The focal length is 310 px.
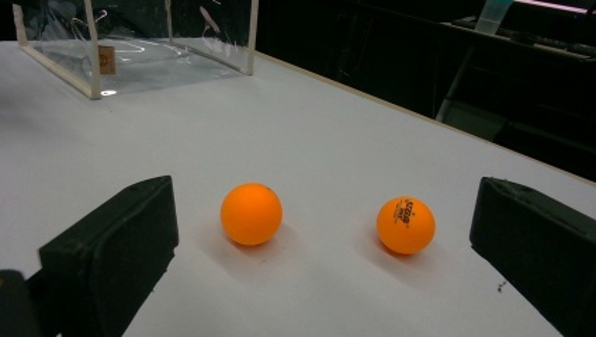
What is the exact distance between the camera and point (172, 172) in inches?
10.18

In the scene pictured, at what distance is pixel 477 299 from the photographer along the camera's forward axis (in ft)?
0.67

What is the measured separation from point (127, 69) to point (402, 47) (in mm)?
1524

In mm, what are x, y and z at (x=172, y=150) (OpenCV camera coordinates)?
(-117, -16, 284)

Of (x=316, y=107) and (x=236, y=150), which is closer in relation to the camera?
(x=236, y=150)

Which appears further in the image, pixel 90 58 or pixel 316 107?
pixel 316 107

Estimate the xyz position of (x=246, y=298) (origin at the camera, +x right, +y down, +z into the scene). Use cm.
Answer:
(-2.9, 7.5, 17.5)

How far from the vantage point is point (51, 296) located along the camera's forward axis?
0.05m

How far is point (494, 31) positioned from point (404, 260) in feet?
3.60

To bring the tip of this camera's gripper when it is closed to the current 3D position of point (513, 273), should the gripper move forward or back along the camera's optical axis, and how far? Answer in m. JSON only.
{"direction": "back", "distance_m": 0.036}

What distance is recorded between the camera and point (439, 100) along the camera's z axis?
168.2 cm

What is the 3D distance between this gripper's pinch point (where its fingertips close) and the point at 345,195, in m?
0.17

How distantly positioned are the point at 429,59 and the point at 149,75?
157.1 centimetres

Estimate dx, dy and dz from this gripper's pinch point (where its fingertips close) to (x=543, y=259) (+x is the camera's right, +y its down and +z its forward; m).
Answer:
(0.047, 0.014, -0.044)

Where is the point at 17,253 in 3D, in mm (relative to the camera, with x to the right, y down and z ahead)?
(-158, 49, 172)

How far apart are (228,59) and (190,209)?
0.34m

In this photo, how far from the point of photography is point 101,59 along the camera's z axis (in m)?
0.33

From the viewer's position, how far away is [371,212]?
26.0 centimetres

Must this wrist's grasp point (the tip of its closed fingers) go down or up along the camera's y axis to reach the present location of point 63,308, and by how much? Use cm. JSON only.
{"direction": "down", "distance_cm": 1.8}

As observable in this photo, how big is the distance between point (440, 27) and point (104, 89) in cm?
106.6

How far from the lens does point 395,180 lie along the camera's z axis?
1.025ft

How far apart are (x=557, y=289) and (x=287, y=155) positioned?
0.855 feet

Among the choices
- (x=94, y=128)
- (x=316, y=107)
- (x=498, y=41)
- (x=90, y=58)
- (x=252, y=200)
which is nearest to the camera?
(x=252, y=200)

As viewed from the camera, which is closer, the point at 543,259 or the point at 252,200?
the point at 543,259

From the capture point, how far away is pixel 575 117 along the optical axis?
126.7 centimetres

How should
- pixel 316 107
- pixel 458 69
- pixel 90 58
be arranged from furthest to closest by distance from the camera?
pixel 458 69 → pixel 316 107 → pixel 90 58

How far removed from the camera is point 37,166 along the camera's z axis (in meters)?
0.23
